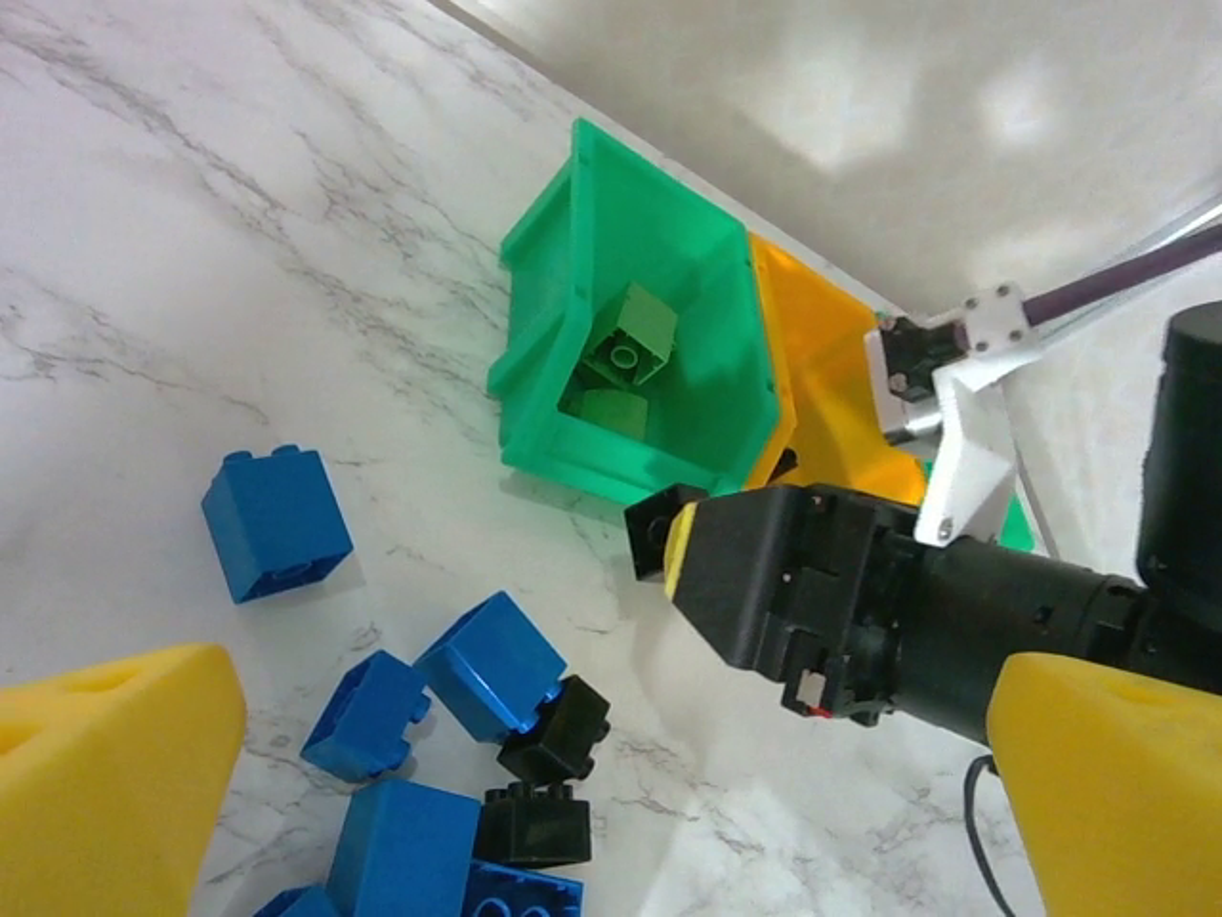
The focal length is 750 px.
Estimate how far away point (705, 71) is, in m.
0.56
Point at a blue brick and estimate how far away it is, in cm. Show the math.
Position in the image: (273, 514)
Edge pixels: (212, 538), (333, 499)
Size in pixels = √((333 − 212)² + (538 − 499)²) = 127 px
True size ≈ 4.1 cm
Distance = focal length × true size / size in pixels = 750 × 4.1 / 127 = 24.2 cm
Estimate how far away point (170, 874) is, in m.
0.08
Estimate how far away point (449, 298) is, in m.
0.37
